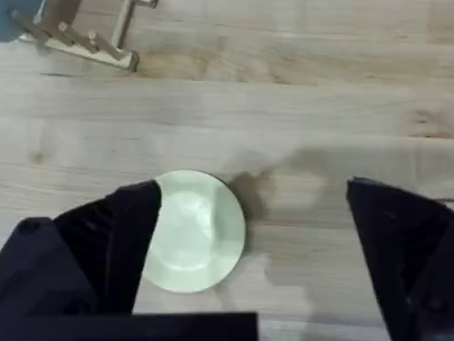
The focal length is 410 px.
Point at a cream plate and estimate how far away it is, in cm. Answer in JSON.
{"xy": [199, 233], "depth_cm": 39.0}
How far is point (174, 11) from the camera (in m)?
0.41
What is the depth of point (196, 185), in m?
0.39
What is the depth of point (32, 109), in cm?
41.2
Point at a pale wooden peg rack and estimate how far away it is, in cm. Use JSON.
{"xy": [50, 32], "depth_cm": 39.4}
